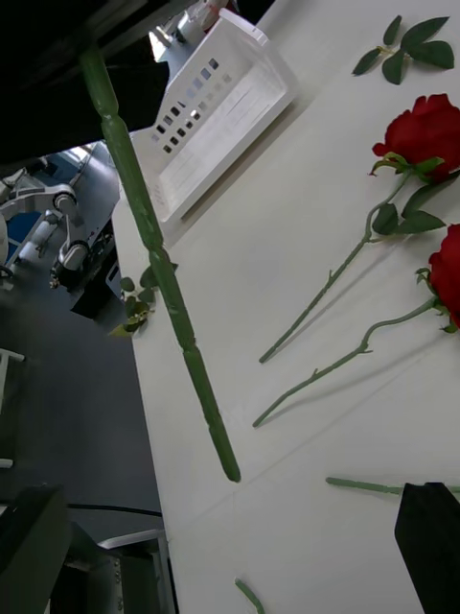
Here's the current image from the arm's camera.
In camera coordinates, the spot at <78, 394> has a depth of 233 cm.
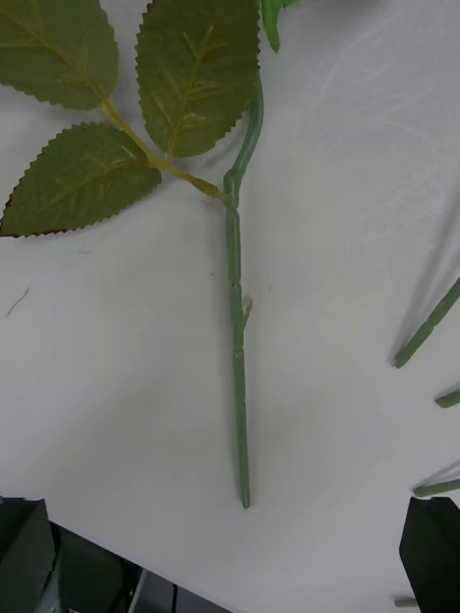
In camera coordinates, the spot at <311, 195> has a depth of 16 cm.
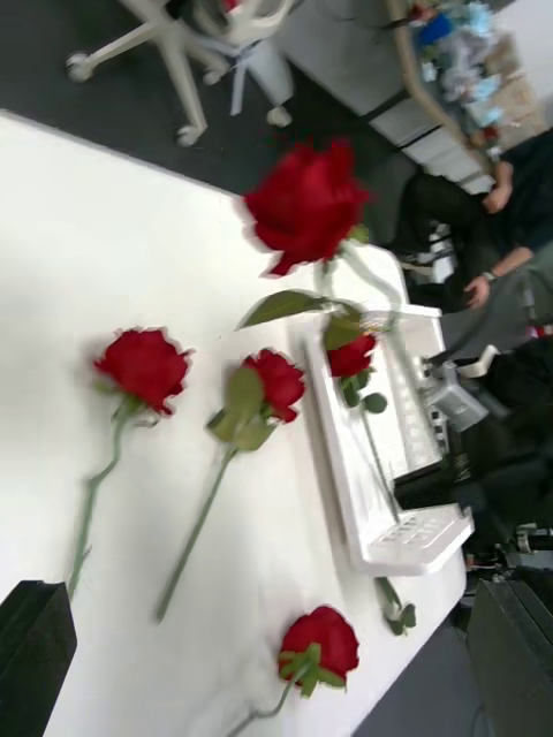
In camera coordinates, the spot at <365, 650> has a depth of 63 cm.
